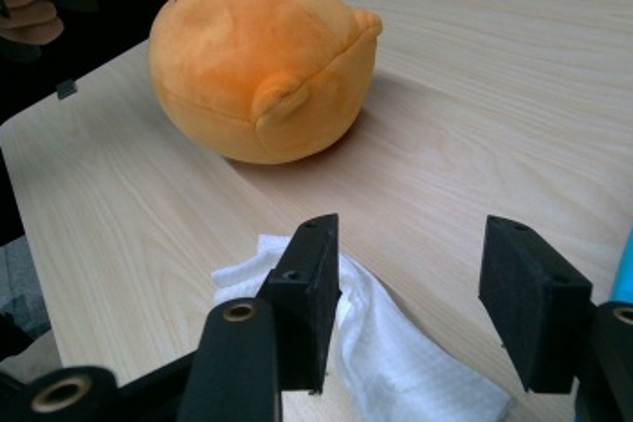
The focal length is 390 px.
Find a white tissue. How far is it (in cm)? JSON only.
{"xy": [419, 392], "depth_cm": 14.9}
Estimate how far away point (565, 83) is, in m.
0.255
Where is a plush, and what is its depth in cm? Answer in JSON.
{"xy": [260, 64], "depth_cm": 20.1}
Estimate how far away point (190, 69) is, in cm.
20.8
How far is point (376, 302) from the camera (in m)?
0.176
